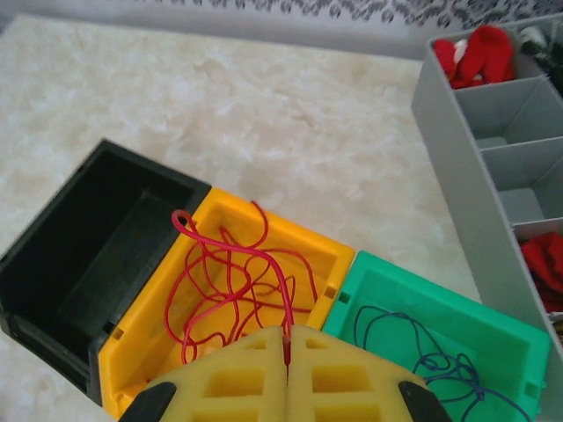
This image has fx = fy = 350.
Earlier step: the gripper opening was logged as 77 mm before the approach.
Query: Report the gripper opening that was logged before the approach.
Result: 77 mm
Query: Tell me the distance between the camera and the yellow bin at column 303, row 236.
Result: 0.244m
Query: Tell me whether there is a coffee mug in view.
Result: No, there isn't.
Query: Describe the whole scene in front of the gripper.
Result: Yellow gripper fingers are over a row of black, yellow and green bins on a pale, marbled surface. The black bin looks empty, the yellow one holds tangled red cord, and the green one holds a dark cord. A grey organizer with several compartments, some holding red items, stands at the right.
Query: the depth at the surface at column 175, row 301?
Result: 0.260m
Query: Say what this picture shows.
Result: A gripper with yellow fingers is working above colored bins, with cords in some of them, next to a grey compartment organizer.
